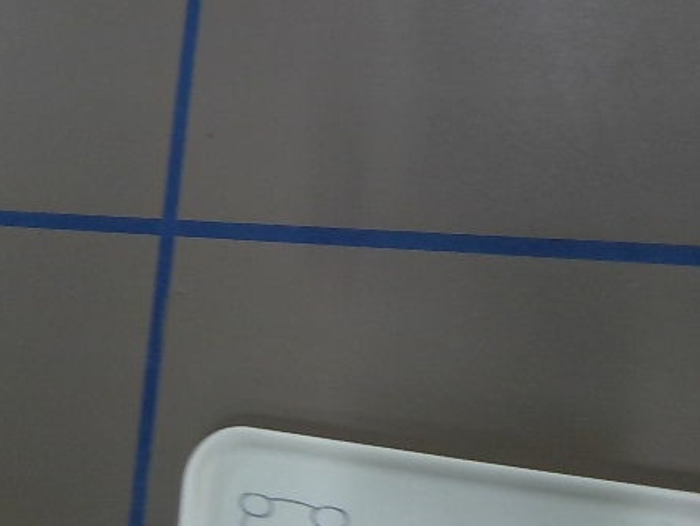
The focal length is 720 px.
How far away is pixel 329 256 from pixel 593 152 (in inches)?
5.89

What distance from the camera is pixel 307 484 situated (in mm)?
385

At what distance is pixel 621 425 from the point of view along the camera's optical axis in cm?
35.6

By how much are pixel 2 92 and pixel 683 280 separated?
0.429 metres

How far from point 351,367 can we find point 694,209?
0.191 m

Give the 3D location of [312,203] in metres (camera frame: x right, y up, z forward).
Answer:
(-0.021, 0.034, 0.410)

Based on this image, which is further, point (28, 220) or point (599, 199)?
point (28, 220)

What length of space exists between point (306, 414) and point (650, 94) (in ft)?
0.809

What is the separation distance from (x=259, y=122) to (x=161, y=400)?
0.173 meters

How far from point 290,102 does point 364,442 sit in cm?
19.8

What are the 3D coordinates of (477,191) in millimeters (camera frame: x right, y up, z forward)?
(68, 38, 389)

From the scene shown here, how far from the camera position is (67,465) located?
424 mm

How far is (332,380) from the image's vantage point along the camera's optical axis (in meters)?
0.393

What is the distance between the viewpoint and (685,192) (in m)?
0.364

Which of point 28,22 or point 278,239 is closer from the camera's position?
point 278,239

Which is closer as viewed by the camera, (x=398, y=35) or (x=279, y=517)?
(x=279, y=517)

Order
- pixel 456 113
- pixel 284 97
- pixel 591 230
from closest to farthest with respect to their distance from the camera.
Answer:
pixel 591 230 → pixel 456 113 → pixel 284 97

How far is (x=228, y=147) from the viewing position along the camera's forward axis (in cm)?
42.8

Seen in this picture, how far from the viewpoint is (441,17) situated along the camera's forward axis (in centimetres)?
40.8

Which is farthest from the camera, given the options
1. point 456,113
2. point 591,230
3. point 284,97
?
point 284,97

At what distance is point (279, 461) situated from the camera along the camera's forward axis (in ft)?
1.280

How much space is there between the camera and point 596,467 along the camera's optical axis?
0.355m

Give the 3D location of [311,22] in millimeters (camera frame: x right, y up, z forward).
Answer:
(-23, 142, 426)
